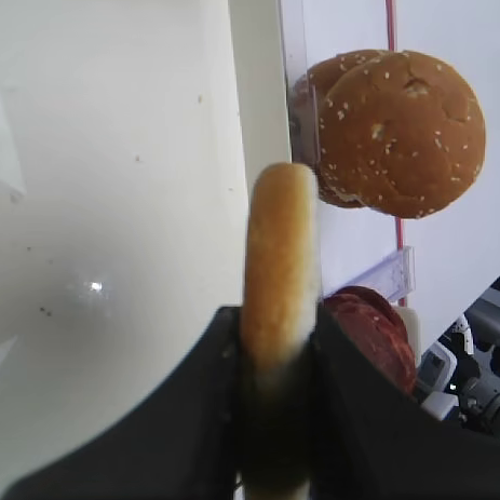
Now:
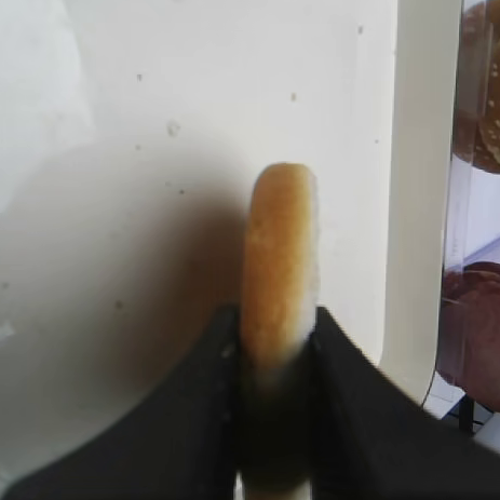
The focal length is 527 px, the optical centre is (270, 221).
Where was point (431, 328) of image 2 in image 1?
hidden
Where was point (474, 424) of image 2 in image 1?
hidden
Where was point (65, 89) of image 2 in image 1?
out of view
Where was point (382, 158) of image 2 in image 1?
[238, 203]
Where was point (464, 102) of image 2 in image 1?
[301, 150]
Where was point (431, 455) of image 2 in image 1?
on the gripper
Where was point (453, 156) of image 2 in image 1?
hidden
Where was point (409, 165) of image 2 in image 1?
hidden
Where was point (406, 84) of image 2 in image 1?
[251, 139]
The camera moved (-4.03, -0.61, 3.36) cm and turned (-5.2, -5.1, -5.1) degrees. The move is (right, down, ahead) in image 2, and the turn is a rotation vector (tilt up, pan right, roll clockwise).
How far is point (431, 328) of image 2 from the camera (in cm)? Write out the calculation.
In image 1: hidden, so can't triangulate
Estimated depth ≈ 25.5 cm
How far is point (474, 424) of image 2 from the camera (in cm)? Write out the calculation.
In image 1: hidden, so can't triangulate
Estimated depth ≈ 41.1 cm
